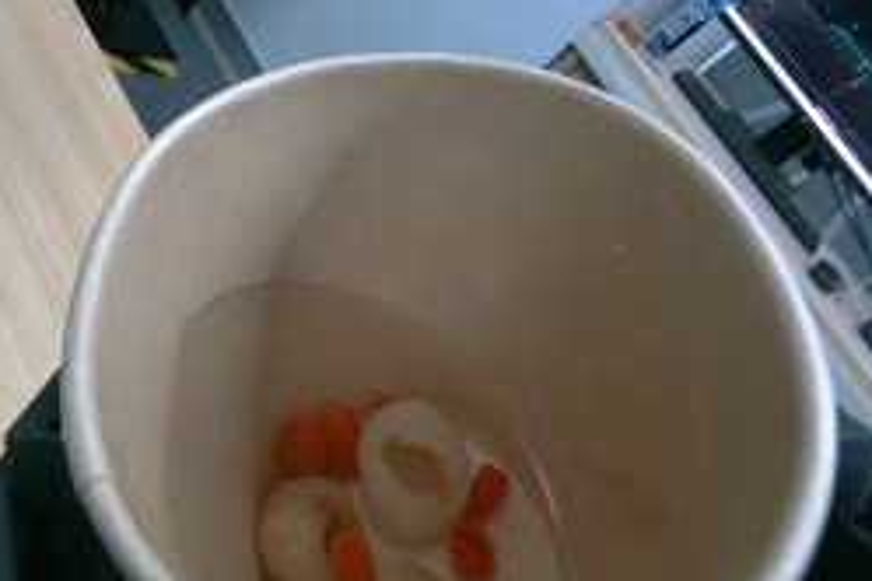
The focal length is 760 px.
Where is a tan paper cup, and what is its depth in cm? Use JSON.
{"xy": [425, 225], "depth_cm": 12.3}
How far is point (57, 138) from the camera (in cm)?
51.7
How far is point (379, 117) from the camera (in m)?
0.105
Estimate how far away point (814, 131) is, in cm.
154.1
